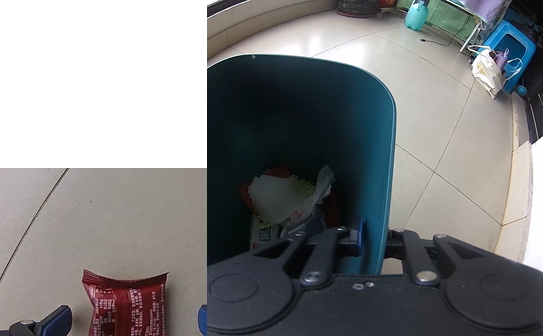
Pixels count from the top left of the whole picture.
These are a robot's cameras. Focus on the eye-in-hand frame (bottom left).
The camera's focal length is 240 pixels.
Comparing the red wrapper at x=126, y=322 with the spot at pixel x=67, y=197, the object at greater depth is the spot at pixel x=67, y=197.
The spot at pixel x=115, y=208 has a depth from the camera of seventeen centimetres.
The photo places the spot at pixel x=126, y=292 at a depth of fifteen centimetres.
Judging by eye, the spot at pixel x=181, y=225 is seventeen centimetres from the camera.
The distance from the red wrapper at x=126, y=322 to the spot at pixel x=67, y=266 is six centimetres.
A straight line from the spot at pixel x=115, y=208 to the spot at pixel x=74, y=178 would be four centimetres long.
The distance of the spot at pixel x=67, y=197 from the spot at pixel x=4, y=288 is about eight centimetres.
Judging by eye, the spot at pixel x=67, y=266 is seventeen centimetres from the camera.
